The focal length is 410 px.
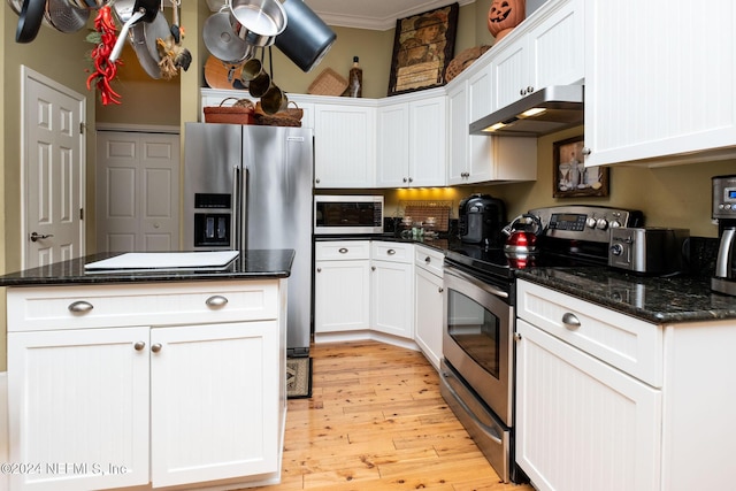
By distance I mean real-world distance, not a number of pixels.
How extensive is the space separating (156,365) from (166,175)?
152 inches

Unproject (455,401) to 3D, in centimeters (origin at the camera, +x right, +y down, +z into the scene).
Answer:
(48, 86, 223)

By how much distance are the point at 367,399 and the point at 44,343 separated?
64.5 inches

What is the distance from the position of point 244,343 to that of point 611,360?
1.24 meters

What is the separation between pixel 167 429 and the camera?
1.51 metres

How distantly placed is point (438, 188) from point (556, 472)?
8.28 feet

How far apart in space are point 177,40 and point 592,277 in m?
1.97

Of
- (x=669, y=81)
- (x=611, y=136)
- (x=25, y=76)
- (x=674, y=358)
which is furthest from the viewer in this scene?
(x=25, y=76)

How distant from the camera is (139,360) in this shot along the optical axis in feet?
4.84

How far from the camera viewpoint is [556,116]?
6.90 ft

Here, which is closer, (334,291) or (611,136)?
(611,136)

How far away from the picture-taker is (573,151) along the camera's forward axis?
2.27 m

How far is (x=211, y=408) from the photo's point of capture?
1532mm

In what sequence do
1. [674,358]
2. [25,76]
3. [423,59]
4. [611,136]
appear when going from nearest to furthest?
[674,358] < [611,136] < [25,76] < [423,59]

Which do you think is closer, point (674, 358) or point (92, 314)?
point (674, 358)

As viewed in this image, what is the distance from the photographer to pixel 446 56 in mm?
3582

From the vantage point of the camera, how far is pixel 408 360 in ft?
10.2

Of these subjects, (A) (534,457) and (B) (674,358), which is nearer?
(B) (674,358)

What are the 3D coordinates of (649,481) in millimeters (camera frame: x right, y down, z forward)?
(732, 613, 1056)

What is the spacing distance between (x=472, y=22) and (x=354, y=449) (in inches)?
139

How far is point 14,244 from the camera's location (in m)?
2.80

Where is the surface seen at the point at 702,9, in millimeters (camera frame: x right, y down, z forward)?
(963, -679, 1169)

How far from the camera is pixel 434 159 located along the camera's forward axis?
342cm
